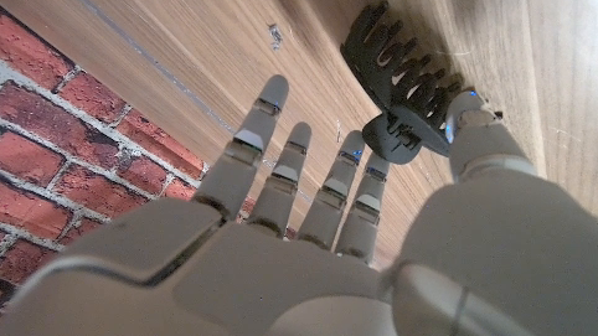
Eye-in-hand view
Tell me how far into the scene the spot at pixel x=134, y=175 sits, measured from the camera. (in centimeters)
about 60.4 cm
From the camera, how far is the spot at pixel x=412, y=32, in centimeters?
about 15.5 cm
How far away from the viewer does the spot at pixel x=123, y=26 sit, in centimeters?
about 32.3 cm
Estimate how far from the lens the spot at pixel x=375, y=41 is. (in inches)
about 5.9 in
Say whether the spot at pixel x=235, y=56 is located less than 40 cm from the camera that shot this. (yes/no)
yes
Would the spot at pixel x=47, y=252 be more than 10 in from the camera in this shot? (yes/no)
yes
